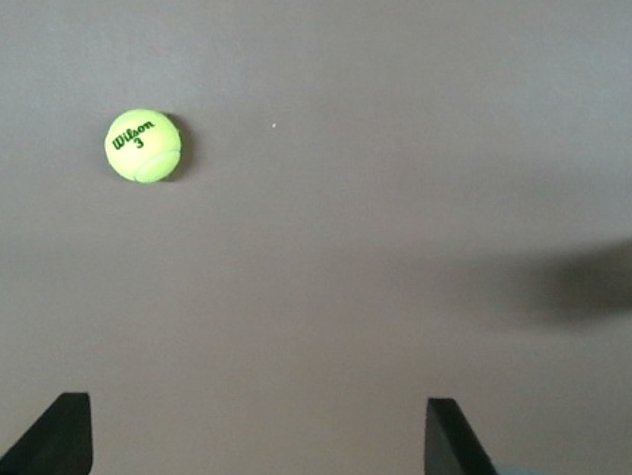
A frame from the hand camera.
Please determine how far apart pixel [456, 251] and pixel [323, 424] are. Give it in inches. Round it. They're about 9in apart.
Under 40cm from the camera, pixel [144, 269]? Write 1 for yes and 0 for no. 0
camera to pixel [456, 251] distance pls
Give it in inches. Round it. It's 23in away.
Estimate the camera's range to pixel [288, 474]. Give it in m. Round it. 0.63m from the camera.
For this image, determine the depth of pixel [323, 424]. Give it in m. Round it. The camera is 0.61m from pixel [323, 424].
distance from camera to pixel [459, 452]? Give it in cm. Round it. About 12cm from the camera.
